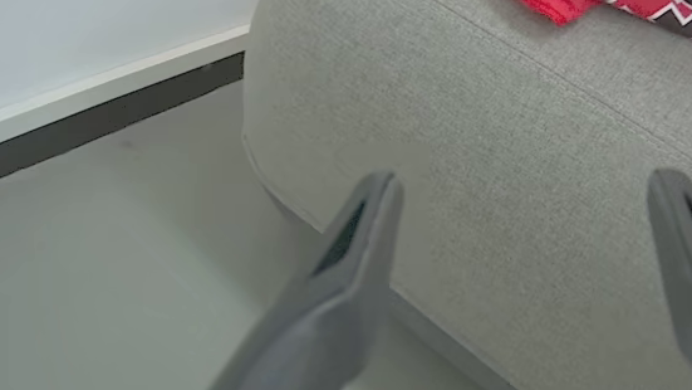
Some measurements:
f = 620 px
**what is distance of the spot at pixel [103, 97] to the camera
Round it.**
about 66 cm

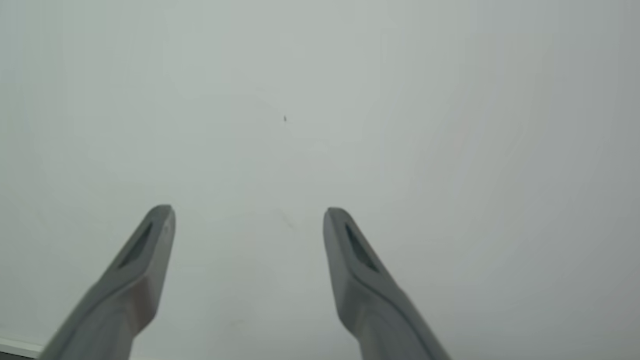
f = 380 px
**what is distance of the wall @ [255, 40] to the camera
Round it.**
about 52 cm

